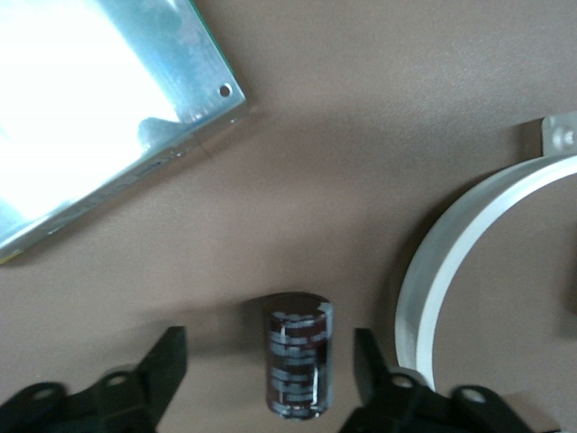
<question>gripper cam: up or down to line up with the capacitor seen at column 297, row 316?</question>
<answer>up</answer>
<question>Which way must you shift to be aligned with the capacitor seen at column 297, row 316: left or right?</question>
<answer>right</answer>
